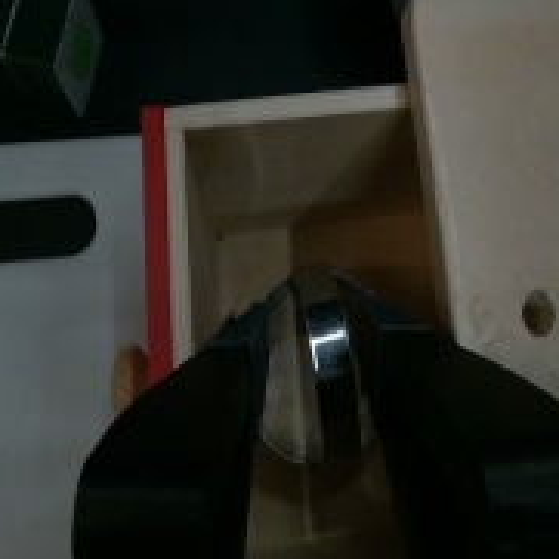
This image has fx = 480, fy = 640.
What is the distance between the camera and pixel x=538, y=443 in cm?
Answer: 7.4cm
depth of pixel x=542, y=347
[cm]
Answer: 9.0cm
How far from pixel x=168, y=508 is pixel x=542, y=347 in cm?
Answer: 7.0cm
